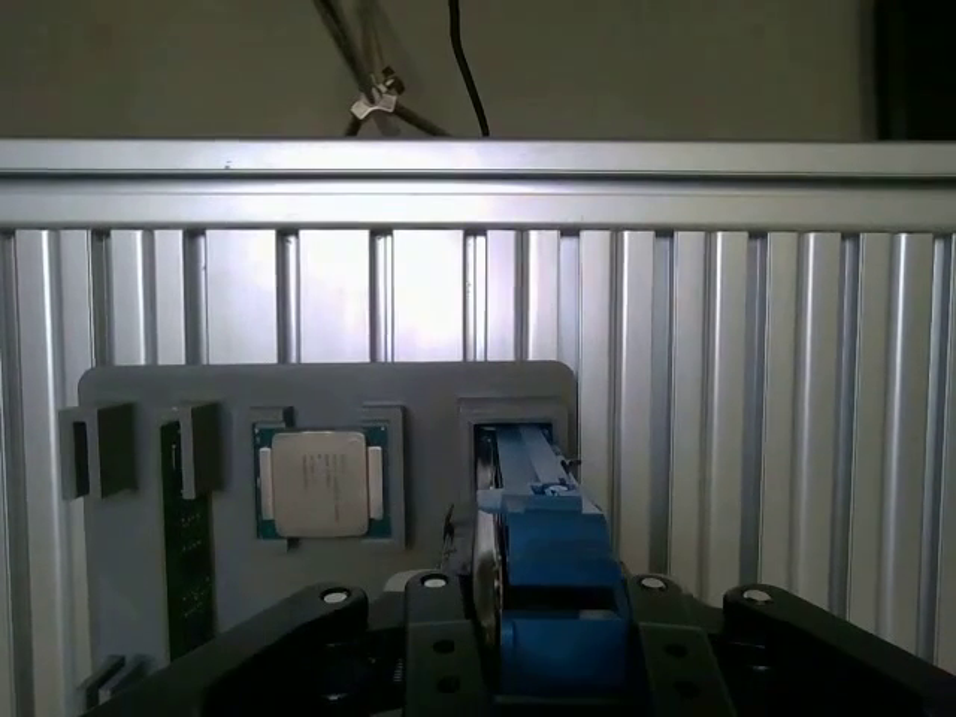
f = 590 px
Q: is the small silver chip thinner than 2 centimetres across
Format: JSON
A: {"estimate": false}
